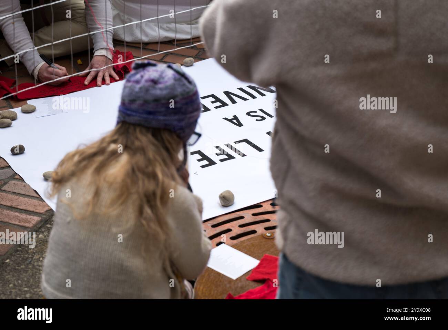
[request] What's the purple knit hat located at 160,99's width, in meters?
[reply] 0.22 meters
